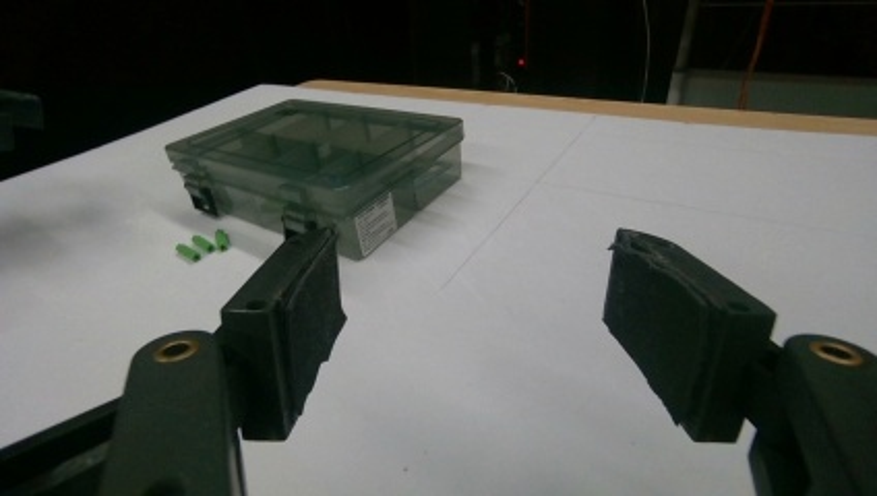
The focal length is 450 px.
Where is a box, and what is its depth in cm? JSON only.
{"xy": [265, 162], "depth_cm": 29.8}
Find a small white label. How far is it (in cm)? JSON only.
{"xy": [375, 220], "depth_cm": 27.9}
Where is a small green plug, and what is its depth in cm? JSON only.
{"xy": [185, 251], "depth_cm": 30.6}
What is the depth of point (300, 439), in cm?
18.2
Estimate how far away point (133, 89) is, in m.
0.82
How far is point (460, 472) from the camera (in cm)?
16.5
